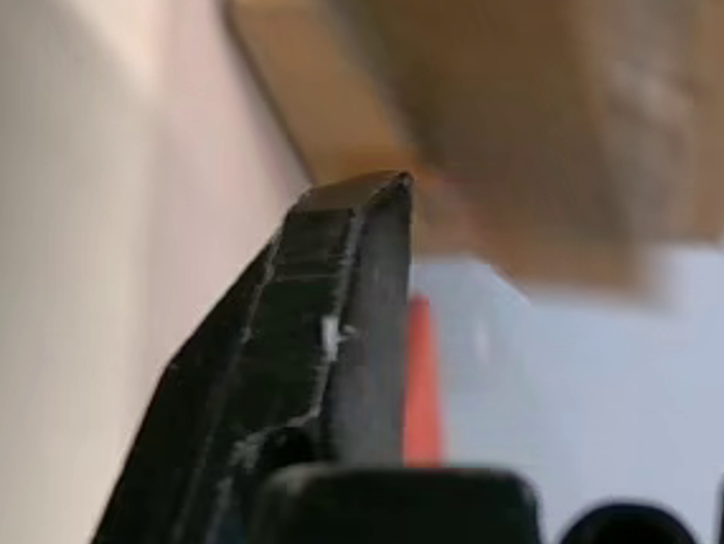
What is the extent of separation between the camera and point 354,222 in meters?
0.086

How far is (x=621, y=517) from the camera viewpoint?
65mm

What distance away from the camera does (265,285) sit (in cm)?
7.9

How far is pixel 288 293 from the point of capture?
77mm

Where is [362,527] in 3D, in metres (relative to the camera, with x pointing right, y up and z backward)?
(0.000, -0.015, -0.062)

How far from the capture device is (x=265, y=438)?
68mm

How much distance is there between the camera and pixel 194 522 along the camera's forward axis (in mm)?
70

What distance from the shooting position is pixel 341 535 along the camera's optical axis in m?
0.062

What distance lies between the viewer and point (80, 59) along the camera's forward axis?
23.8cm

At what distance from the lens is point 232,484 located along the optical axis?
0.069 metres
